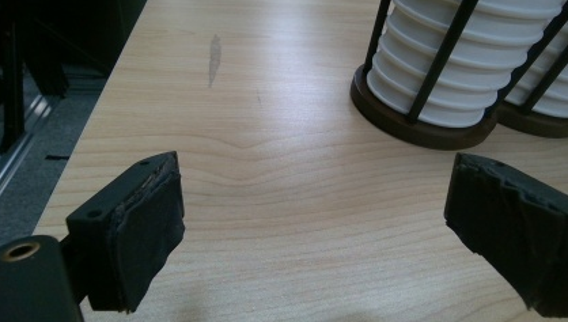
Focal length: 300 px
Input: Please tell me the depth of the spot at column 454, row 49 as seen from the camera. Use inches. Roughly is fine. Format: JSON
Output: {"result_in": 6}
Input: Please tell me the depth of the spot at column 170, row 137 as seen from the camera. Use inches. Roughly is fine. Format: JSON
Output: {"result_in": 7}
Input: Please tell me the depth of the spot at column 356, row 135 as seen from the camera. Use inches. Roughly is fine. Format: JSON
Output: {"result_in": 8}
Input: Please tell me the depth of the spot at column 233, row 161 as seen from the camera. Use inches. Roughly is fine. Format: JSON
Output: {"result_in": 7}
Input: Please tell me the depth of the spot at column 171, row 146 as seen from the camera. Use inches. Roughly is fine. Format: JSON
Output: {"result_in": 7}
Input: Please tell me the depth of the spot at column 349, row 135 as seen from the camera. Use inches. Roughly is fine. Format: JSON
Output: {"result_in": 8}
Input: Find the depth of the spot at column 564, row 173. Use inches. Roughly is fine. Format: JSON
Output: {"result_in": 8}
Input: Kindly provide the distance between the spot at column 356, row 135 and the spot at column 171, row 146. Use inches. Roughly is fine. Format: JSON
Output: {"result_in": 5}
